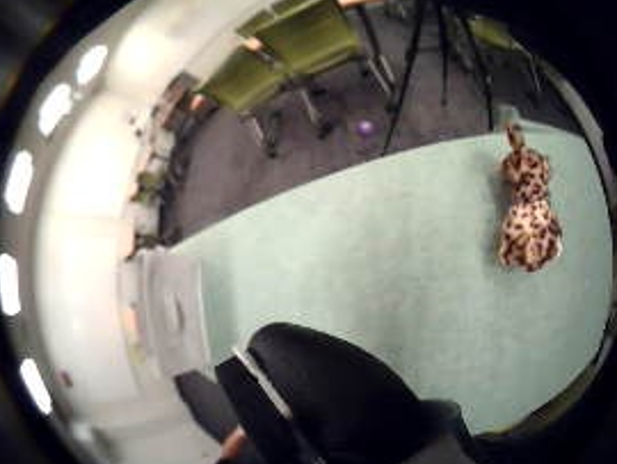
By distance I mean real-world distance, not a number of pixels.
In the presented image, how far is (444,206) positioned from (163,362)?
2.161ft

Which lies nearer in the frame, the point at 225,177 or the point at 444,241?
the point at 444,241

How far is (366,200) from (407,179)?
2.77 inches

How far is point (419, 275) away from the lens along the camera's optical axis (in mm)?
229

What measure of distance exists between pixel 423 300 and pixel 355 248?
0.422ft

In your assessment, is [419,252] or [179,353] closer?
[419,252]

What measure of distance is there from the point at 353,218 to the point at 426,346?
9.02 inches

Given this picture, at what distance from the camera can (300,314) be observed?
0.954ft

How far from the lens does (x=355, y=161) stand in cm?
95.3

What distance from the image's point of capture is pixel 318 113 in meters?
0.986

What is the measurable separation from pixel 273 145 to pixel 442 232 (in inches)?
51.14

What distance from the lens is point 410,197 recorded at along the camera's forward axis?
24.0 centimetres

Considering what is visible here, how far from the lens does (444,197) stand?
0.713ft

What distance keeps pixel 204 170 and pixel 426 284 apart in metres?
2.176

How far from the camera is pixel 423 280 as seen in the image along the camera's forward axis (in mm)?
226

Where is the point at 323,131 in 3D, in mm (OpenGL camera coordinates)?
(108, 649, -1048)

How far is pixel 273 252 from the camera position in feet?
1.085

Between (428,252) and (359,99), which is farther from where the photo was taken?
(359,99)

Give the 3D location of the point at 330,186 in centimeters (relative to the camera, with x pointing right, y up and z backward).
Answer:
(3.8, 7.8, -30.0)

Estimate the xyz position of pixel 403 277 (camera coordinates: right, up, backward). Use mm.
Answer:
(137, -66, -238)

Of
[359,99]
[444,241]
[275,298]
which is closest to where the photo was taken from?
[444,241]

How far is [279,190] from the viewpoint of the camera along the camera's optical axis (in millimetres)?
1182

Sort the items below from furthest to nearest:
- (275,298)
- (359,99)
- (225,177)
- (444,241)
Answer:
1. (225,177)
2. (359,99)
3. (275,298)
4. (444,241)
